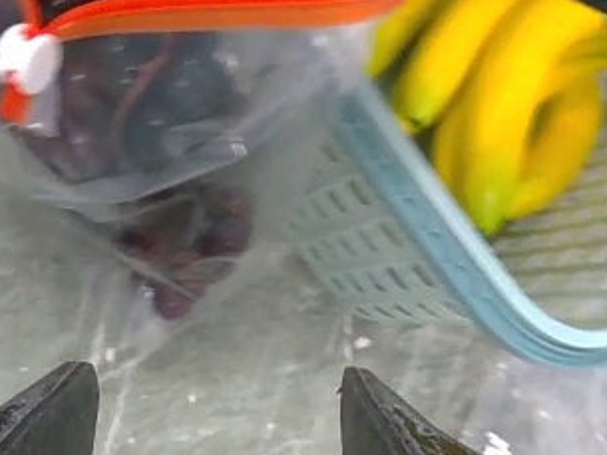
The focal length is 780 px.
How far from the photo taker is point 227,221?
1.032 feet

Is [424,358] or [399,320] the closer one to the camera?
[399,320]

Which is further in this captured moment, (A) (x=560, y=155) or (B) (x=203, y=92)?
(A) (x=560, y=155)

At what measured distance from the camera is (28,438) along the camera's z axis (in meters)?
0.10

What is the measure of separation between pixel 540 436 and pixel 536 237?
13.2cm

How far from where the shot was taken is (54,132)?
0.23 metres

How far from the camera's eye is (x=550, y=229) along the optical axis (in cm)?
44.3

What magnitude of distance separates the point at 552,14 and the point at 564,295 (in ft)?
0.47

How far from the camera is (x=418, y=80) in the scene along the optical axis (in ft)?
1.33

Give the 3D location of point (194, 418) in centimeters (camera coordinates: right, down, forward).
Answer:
(-5.7, 10.0, 40.0)

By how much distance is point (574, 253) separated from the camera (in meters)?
0.39

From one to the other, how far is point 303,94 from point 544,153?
10.84 inches

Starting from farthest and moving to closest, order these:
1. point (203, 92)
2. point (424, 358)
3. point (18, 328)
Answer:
1. point (424, 358)
2. point (18, 328)
3. point (203, 92)

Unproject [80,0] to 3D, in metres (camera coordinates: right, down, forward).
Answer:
(-0.074, -0.075, 0.259)

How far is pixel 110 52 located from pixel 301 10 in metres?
0.06

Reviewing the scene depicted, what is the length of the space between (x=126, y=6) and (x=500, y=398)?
0.36 meters

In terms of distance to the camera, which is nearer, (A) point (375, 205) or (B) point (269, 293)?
(A) point (375, 205)

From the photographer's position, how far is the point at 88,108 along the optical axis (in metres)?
0.23

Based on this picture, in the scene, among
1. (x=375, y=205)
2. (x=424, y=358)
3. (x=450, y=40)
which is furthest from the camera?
(x=424, y=358)

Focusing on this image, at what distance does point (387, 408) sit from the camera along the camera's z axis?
0.13 metres

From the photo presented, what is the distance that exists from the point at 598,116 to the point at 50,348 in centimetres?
35.2

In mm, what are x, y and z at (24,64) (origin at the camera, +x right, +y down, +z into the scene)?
(-72, -42, 201)

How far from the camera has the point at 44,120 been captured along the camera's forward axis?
0.734 feet
